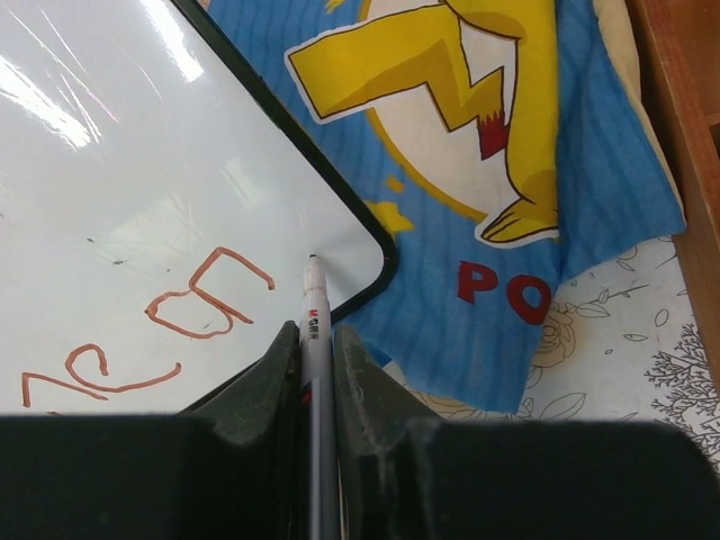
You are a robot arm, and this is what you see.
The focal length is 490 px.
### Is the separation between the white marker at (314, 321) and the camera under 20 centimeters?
yep

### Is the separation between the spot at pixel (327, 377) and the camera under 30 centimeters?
yep

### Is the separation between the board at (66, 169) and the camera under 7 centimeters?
nope

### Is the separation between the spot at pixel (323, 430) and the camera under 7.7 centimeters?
nope

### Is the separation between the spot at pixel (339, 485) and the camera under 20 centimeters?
yep

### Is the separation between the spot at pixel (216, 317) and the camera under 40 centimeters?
yep

